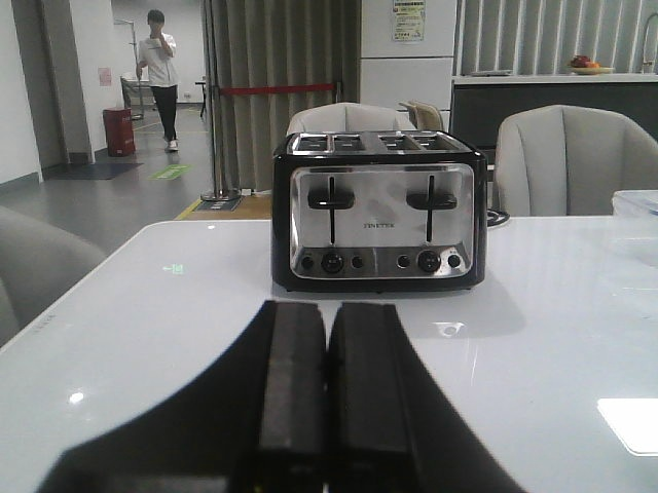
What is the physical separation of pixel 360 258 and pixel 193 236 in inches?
14.29

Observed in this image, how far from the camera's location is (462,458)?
7.0 centimetres

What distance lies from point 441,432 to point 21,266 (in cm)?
75.6

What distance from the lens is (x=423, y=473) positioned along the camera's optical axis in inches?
2.64

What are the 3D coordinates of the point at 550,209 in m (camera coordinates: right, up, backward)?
(0.609, 0.040, -1.400)

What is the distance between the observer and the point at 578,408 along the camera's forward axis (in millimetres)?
409

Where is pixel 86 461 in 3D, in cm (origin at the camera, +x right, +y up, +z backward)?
(-2.9, -2.9, -6.2)

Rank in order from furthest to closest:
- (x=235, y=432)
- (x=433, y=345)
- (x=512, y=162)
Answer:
(x=512, y=162), (x=433, y=345), (x=235, y=432)

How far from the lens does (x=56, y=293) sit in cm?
71.3

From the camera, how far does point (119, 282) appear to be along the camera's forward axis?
67.1 centimetres

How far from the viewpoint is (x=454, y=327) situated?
0.54 meters

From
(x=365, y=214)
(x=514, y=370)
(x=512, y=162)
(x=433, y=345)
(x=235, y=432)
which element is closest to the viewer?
(x=235, y=432)

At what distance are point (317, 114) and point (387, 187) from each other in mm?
1037

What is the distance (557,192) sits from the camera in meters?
1.40

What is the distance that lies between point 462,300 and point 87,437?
0.41 meters

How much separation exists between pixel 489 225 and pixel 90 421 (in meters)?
0.68

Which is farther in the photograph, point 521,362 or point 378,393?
point 521,362

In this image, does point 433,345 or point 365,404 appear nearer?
point 365,404

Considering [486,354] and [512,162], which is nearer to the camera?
[486,354]

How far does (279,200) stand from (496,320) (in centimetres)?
27.7

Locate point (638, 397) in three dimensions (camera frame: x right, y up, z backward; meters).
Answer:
(0.256, -0.145, -0.421)

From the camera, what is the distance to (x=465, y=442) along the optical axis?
2.91 inches

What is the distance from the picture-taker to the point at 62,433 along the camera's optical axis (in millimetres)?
392
